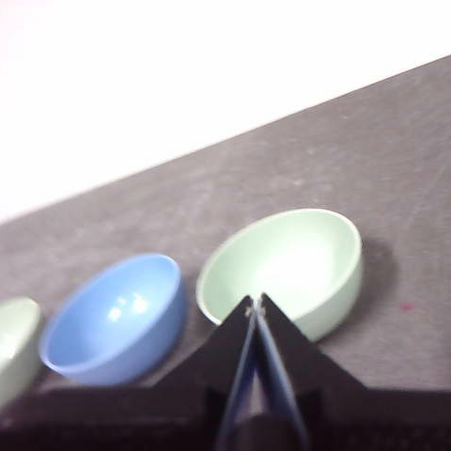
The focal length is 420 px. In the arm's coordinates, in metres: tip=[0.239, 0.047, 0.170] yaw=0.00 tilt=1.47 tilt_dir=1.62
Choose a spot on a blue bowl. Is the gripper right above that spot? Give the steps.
Blue bowl: pixel (114, 329)
Spot straight below the gripper: below the image
Offset right in the image ≈ -0.211 m
Offset up in the image ≈ 0.225 m
Image right, in the arm's axes = (cos(yaw), sin(yaw)) = (cos(0.00), sin(0.00)) = (1.000, 0.000)
Image up, in the arm's axes = (-sin(yaw), cos(yaw)) = (0.000, 1.000)
Move = offset right × image right + offset up × image up = -0.211 × (1.000, 0.000) + 0.225 × (0.000, 1.000) = (-0.211, 0.225) m
Target = tip + move = (0.239, 0.047) + (-0.211, 0.225) = (0.028, 0.272) m
Length of the move = √((-0.211)² + 0.225²) = 0.308 m
Lined up (within 0.02 m)? 0.308 ≥ 0.02, so no
